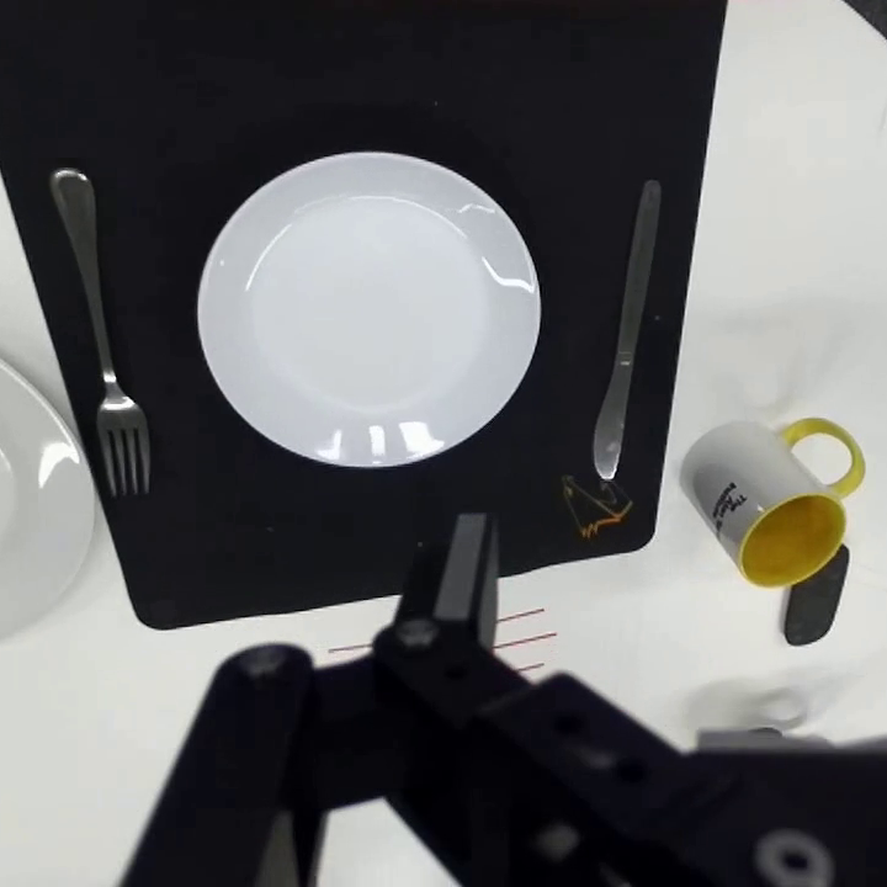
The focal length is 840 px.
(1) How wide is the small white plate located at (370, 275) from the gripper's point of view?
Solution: Best guess: 7.5 inches.
